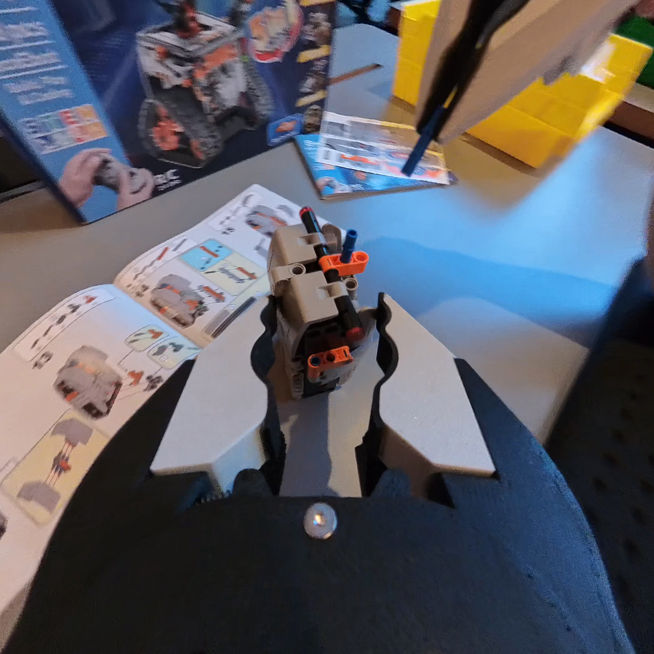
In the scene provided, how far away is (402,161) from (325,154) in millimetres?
104

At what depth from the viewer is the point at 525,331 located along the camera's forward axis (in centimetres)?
26.1

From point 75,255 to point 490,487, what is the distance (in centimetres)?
34.2

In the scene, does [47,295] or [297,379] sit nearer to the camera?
[297,379]

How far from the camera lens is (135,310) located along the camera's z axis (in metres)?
0.225

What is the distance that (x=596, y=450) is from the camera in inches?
7.60

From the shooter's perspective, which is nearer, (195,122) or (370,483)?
(370,483)

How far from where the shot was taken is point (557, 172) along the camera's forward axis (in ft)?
1.309

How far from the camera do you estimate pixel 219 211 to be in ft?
0.976

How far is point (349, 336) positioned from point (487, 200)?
13.63 inches

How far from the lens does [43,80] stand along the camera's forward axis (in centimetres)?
19.2

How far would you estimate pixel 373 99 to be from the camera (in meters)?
0.457

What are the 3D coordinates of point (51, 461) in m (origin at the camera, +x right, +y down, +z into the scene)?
(-0.168, 0.081, 0.175)

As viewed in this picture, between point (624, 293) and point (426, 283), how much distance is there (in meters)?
0.204

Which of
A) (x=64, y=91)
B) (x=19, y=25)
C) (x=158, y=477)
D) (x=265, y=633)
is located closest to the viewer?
(x=265, y=633)

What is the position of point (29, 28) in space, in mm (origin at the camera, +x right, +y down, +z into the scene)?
(-183, -184, 173)

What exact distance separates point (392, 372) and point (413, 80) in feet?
1.761

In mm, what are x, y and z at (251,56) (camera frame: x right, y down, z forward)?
(-73, -259, 267)

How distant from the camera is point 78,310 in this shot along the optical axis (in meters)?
0.212

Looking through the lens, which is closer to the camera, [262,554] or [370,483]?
[262,554]

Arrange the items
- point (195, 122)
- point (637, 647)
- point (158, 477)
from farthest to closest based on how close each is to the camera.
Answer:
point (195, 122) > point (637, 647) > point (158, 477)

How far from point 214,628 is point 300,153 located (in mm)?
423

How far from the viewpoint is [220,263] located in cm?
26.0
